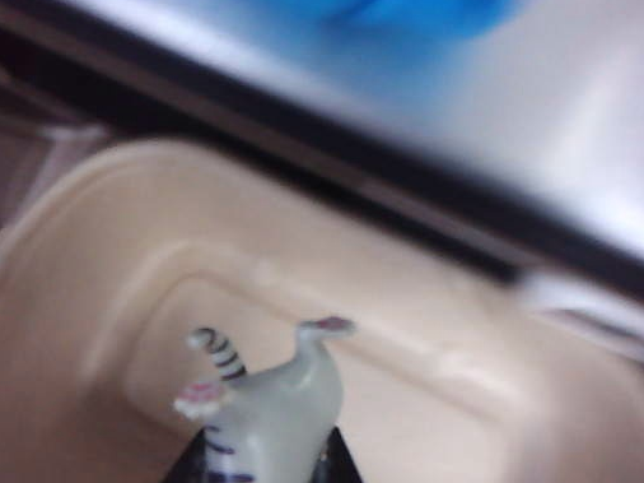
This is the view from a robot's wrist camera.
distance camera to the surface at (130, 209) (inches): 6.9
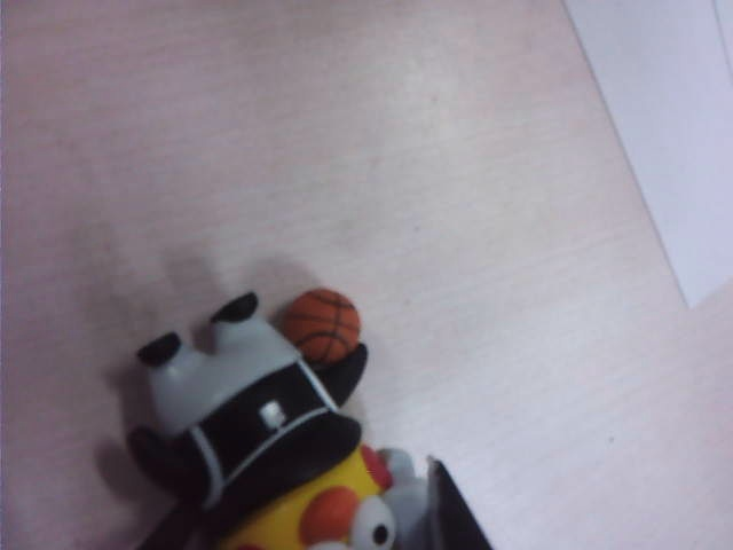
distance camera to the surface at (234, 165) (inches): 4.0
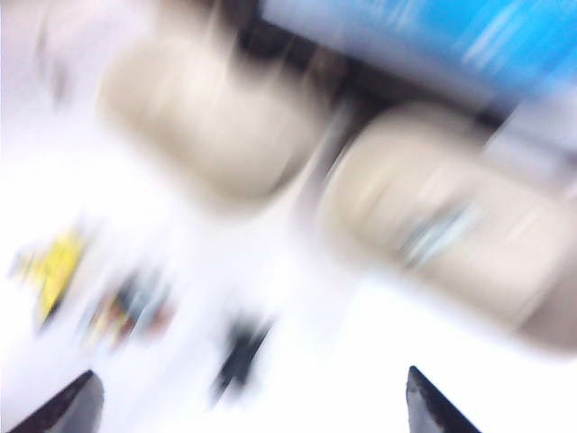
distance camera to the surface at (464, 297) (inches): 11.6
